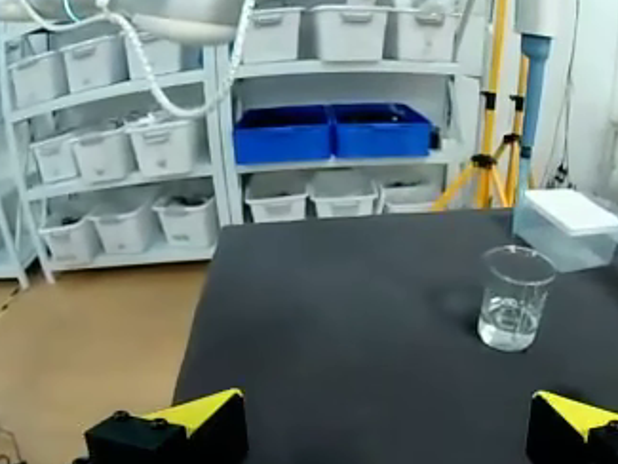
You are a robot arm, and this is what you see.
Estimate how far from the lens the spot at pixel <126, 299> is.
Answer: 182.1 centimetres.
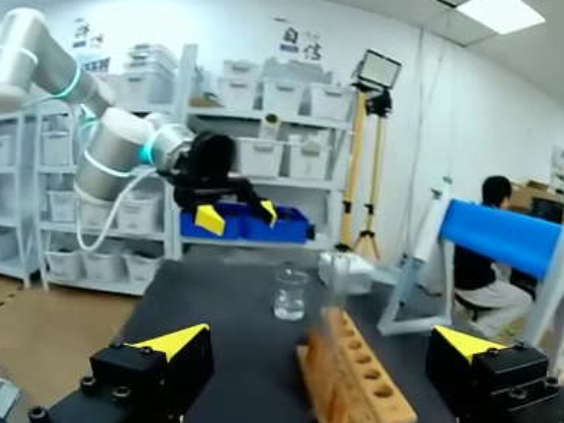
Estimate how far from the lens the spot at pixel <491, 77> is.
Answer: 263.5 centimetres.
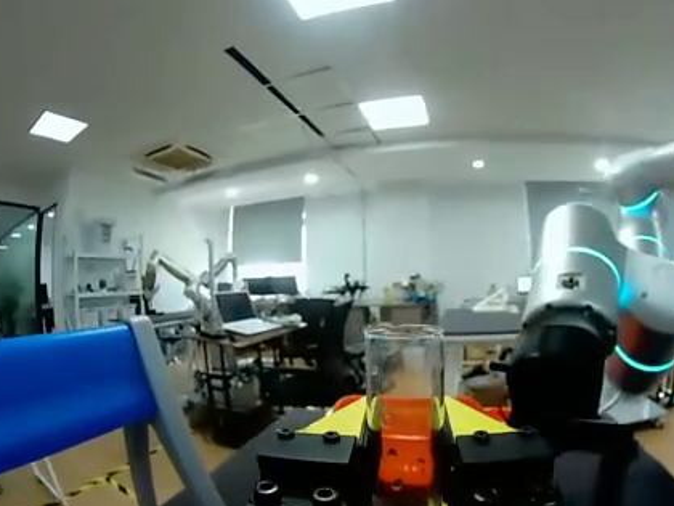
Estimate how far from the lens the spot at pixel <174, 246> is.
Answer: 511.1 centimetres.
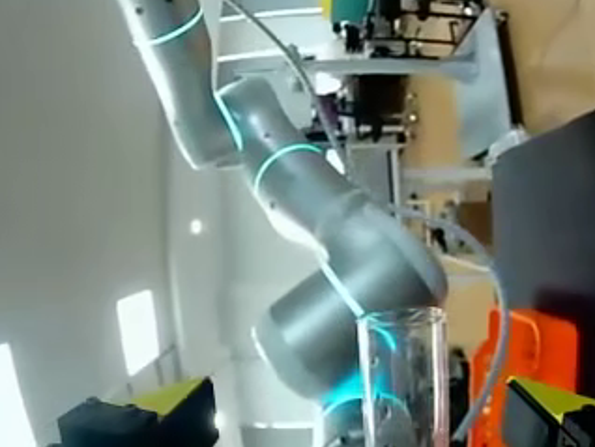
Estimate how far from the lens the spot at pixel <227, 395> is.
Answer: 485.2 centimetres.
